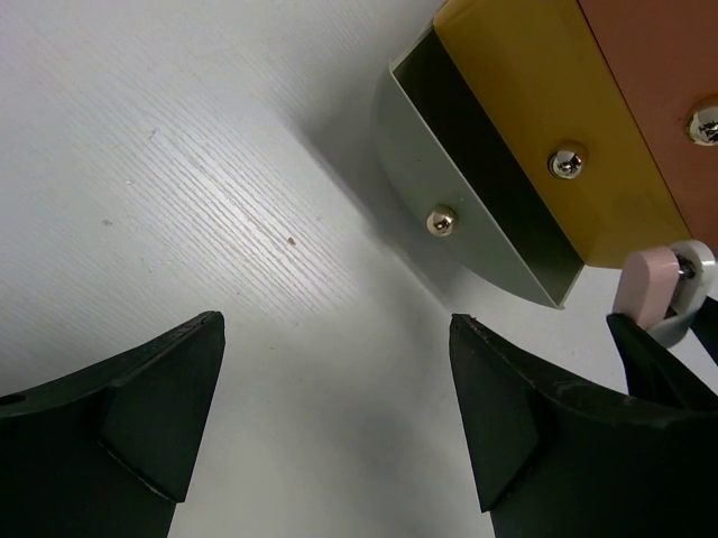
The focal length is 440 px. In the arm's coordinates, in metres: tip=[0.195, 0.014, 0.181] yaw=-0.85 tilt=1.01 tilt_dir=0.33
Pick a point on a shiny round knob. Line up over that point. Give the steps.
Shiny round knob: at (442, 219)
Spot straight below the gripper: (211, 299)
Gap right in the picture ≈ 0.143 m
Gap up in the picture ≈ 0.057 m
Picture right, in the arm's axes = (cos(yaw), sin(yaw)) = (cos(-0.85), sin(-0.85)) = (0.660, -0.751)
Picture up, in the arm's axes = (-sin(yaw), cos(yaw)) = (0.751, 0.660)
Move = gap right * picture right + gap up * picture up = 0.143 * (0.660, -0.751) + 0.057 * (0.751, 0.660) = (0.137, -0.070) m
New position = tip + move = (0.195, 0.014) + (0.137, -0.070) = (0.332, -0.056) m
Distance to move = sqrt(0.137^2 + (-0.070)^2) = 0.154 m
Lined up already (within 0.02 m)? 0.154 >= 0.02, so no
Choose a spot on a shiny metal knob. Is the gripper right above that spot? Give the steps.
Shiny metal knob: at (567, 163)
Spot straight below the gripper: (211, 299)
Gap right in the picture ≈ 0.171 m
Gap up in the picture ≈ 0.084 m
Picture right, in the arm's axes = (cos(yaw), sin(yaw)) = (cos(-0.85), sin(-0.85)) = (0.660, -0.751)
Picture up, in the arm's axes = (-sin(yaw), cos(yaw)) = (0.751, 0.660)
Move = gap right * picture right + gap up * picture up = 0.171 * (0.660, -0.751) + 0.084 * (0.751, 0.660) = (0.176, -0.073) m
New position = tip + move = (0.195, 0.014) + (0.176, -0.073) = (0.371, -0.059) m
Distance to move = sqrt(0.176^2 + (-0.073)^2) = 0.191 m
Lined up (within 0.02 m)? 0.191 >= 0.02, so no
